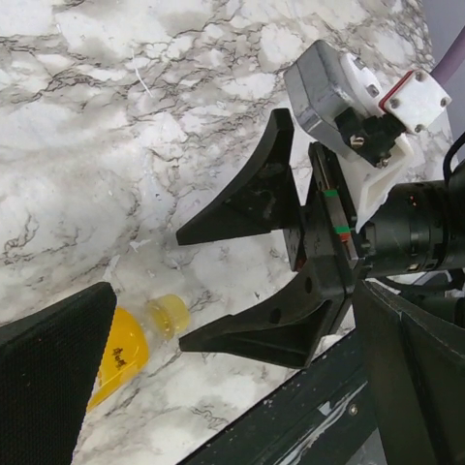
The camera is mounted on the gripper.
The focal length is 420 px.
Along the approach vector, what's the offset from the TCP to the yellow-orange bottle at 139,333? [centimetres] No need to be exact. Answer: ~5 cm
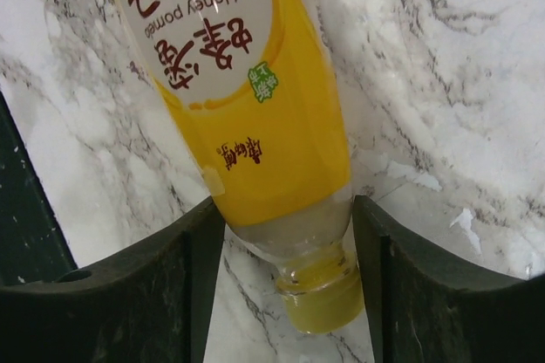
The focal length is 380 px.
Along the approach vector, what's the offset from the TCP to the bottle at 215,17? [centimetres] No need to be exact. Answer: ~1 cm
